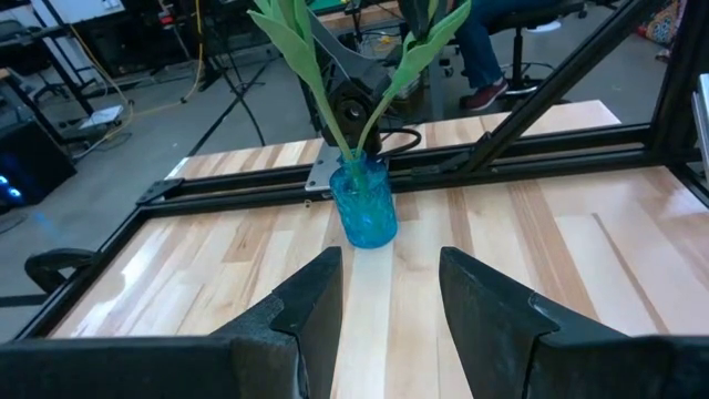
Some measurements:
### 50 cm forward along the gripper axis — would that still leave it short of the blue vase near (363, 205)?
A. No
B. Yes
A. No

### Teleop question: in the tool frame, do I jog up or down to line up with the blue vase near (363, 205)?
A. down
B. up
A. down

